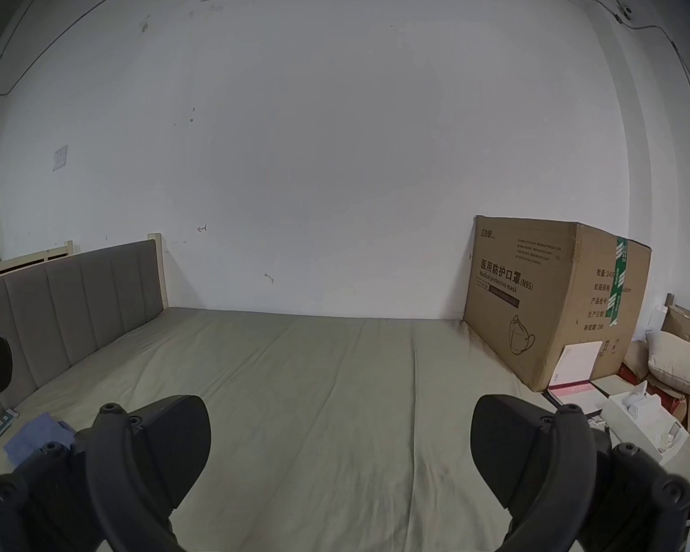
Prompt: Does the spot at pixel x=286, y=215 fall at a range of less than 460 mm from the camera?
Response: No

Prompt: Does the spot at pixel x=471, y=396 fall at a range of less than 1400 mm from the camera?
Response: Yes

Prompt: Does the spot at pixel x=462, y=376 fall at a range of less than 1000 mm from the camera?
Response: Yes

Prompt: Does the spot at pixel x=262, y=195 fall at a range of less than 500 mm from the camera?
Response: No

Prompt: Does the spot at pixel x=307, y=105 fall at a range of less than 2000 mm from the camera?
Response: Yes

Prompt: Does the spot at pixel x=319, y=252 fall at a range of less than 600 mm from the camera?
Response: No

